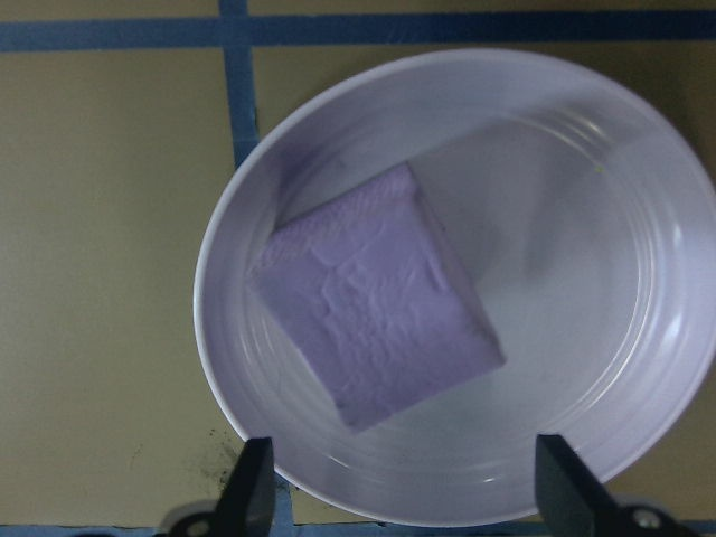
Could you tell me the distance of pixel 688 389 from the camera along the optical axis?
20.5 cm

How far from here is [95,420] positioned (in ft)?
0.81

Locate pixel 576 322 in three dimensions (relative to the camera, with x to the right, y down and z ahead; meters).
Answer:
(0.090, 0.024, 0.220)

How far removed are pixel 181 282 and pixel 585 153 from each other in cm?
16.8

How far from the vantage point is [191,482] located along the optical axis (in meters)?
0.26

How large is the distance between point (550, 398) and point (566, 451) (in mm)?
103

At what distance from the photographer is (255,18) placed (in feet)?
0.59

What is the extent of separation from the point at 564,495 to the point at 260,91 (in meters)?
0.16

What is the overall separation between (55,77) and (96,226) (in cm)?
5.7

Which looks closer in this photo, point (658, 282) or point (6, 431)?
point (658, 282)

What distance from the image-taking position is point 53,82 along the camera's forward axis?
7.44 inches

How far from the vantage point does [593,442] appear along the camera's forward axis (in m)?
0.23

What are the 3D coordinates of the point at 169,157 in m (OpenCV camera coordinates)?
(-0.075, -0.042, 0.199)

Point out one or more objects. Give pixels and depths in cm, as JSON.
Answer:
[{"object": "purple block", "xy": [375, 309], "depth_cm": 15.2}]

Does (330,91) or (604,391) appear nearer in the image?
(330,91)

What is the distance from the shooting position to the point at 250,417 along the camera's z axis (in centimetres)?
21.7

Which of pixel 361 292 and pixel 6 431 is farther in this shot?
pixel 6 431

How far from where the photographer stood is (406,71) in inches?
6.52
